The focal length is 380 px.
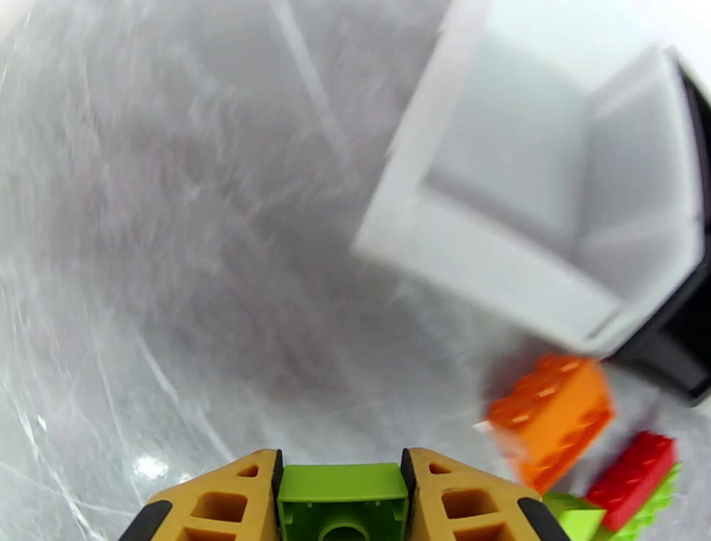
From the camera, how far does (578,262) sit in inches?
6.34

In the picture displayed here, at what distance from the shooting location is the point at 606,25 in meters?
0.122

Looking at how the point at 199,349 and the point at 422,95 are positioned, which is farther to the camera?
the point at 199,349

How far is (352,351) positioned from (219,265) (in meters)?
0.064

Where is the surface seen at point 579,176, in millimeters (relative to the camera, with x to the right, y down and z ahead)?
(132, -59, 171)

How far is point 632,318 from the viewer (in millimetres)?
114

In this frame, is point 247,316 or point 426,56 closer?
point 247,316

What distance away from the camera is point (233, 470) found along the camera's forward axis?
0.247 ft

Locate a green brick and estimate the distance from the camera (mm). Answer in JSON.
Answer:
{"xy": [342, 503], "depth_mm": 79}

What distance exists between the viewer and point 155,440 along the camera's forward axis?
0.445ft

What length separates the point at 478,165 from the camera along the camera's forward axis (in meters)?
0.163

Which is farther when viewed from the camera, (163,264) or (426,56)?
(426,56)

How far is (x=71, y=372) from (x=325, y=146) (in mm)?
158

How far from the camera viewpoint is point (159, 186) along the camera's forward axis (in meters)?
0.147

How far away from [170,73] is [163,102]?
0.019 metres

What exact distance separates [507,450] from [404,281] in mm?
91

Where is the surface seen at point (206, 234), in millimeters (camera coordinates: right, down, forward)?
(-57, -20, 147)

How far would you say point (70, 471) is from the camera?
0.415 ft
